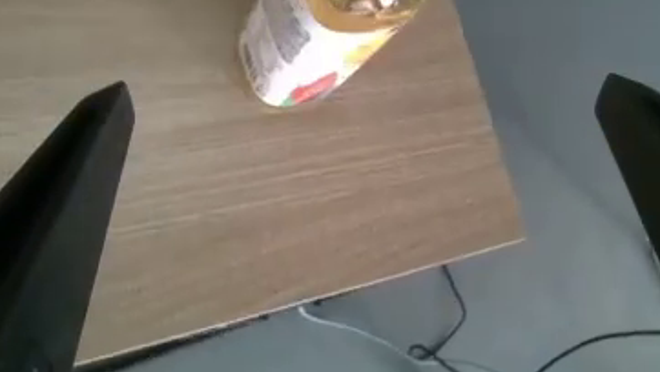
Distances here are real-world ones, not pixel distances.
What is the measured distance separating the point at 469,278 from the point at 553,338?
0.746 ft

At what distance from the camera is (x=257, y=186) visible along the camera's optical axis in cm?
37.3

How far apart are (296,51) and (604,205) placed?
1345 millimetres

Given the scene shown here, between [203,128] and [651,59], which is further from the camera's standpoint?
[651,59]

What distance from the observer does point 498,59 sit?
57.17 inches

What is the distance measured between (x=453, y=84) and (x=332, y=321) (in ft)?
2.57

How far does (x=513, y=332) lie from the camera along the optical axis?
50.63 inches

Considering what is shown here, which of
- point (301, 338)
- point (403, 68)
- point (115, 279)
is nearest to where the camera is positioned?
point (115, 279)

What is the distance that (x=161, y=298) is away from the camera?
13.32 inches

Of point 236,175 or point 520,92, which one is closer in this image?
point 236,175

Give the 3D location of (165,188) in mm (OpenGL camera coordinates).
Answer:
(-98, -1, -350)

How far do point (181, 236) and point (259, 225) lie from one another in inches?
1.88

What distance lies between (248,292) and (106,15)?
7.51 inches

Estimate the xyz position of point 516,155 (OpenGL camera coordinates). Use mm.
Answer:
(437, 73, -1402)

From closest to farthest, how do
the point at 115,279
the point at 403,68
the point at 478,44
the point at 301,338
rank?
the point at 115,279, the point at 403,68, the point at 301,338, the point at 478,44

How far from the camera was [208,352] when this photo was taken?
3.475 feet

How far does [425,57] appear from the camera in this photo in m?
0.44

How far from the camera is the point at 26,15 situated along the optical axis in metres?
0.34

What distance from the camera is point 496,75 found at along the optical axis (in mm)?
1440

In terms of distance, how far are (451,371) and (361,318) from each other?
212 mm

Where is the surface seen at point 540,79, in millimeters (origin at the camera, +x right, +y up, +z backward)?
(528, 270, -1484)

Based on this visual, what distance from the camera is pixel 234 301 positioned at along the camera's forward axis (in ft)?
1.16

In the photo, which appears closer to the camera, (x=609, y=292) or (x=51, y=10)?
(x=51, y=10)
